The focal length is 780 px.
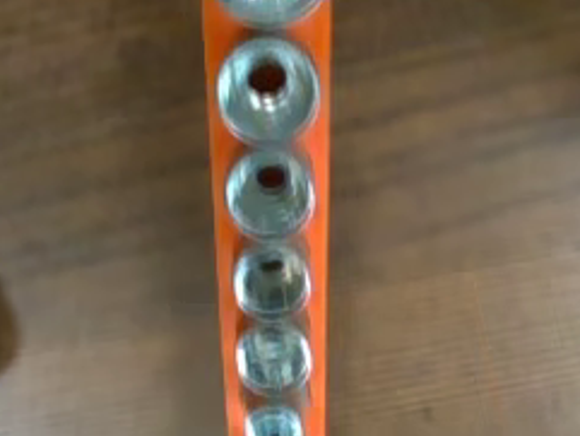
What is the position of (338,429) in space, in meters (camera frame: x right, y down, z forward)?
(0.009, 0.040, 0.147)

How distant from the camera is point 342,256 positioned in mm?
136

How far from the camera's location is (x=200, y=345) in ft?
0.46

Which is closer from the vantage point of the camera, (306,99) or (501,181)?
(306,99)

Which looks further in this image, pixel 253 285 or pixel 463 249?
pixel 463 249

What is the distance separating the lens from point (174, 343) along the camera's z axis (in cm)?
14.1

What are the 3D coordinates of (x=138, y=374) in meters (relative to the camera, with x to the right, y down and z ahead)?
(-0.027, 0.029, 0.143)

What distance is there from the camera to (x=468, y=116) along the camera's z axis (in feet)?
0.42

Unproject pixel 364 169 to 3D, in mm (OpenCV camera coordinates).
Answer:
(13, -8, 131)

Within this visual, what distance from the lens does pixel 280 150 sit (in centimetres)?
10.8

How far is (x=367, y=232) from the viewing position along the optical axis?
0.14 m

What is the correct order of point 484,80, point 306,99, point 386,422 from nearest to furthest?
point 306,99
point 484,80
point 386,422

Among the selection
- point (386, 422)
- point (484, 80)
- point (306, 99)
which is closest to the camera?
point (306, 99)

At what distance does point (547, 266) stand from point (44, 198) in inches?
3.45

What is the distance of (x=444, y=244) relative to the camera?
13.5cm

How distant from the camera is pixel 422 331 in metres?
0.14

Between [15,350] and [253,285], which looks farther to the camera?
[15,350]

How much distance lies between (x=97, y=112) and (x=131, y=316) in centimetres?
3.7

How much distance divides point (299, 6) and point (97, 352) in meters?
0.07

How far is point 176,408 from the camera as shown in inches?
5.72

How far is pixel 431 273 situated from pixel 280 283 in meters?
0.03

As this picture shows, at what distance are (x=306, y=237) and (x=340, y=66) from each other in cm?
2.9

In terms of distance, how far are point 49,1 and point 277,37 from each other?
0.136 feet
